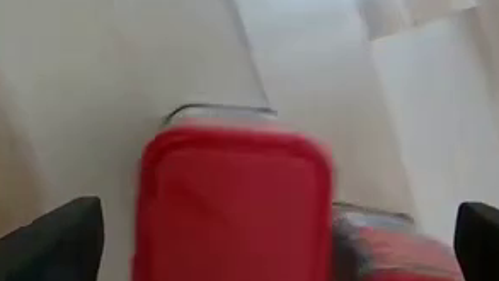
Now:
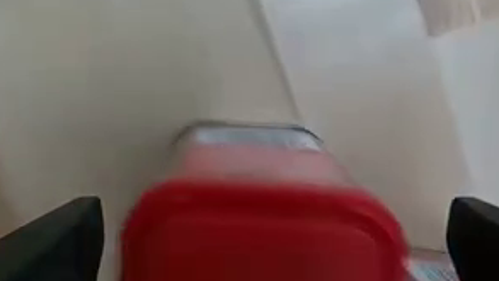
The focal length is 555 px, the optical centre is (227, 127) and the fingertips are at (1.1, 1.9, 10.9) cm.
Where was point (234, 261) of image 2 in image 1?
[217, 182]
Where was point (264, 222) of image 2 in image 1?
[237, 156]
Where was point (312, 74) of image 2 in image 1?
[278, 68]
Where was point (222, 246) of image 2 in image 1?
[208, 172]
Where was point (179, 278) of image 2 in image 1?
[178, 195]
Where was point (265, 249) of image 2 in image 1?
[239, 174]
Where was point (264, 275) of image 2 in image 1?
[238, 191]
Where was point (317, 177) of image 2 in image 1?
[274, 133]
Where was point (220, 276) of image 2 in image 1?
[207, 193]
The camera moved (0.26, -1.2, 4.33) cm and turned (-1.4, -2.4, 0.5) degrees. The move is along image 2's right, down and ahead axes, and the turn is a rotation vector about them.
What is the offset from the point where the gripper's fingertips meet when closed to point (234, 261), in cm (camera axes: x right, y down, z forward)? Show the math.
Match in image 1: (217, 182)
Lens distortion: small
Without the rotation = (217, 182) rotated by (1.4, 2.4, -0.5) degrees = (241, 168)
Parallax in y = 168 - 261 = -93 px
Pixels from centre = 168 - 127 = 41 px
Depth = (focal length · move down - pixels from centre · move ahead) / parallax = (555 · (-1.2) - 41 · 4.33) / (-93) = (-666 - 177.53) / (-93) = -843.53 / (-93) = 9.1 cm
Right of the camera = (x - centre x) · depth / focal length = (234 - 227) · 9.1 / 555 = 0.1 cm
Down from the camera = (y - centre y) · depth / focal length = (261 - 127) · 9.1 / 555 = 2.2 cm
From the fingertips = (right, down, depth) - fingertips = (0.1, 2.2, 9.1) - (1.1, 1.9, 10.9) = (-1.0, 0.3, -1.8) cm
Between the fingers? yes
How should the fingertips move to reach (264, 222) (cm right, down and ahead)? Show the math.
Match in image 1: (237, 156)
Lens distortion: small
Without the rotation = (237, 156) rotated by (1.4, 2.4, -0.5) degrees = (260, 142)
Parallax in y = 142 - 222 = -80 px
Pixels from centre = 142 - 127 = 15 px
Depth = (focal length · move down - pixels from centre · move ahead) / parallax = (555 · (-1.2) - 15 · 4.33) / (-80) = (-666 - 64.95) / (-80) = -730.95 / (-80) = 9.1 cm
Right of the camera = (x - centre x) · depth / focal length = (264 - 227) · 9.1 / 555 = 0.6 cm
Down from the camera = (y - centre y) · depth / focal length = (222 - 127) · 9.1 / 555 = 1.6 cm
From the fingertips = (right, down, depth) - fingertips = (0.6, 1.6, 9.1) - (1.1, 1.9, 10.9) = (-0.5, -0.3, -1.8) cm
Between the fingers? yes
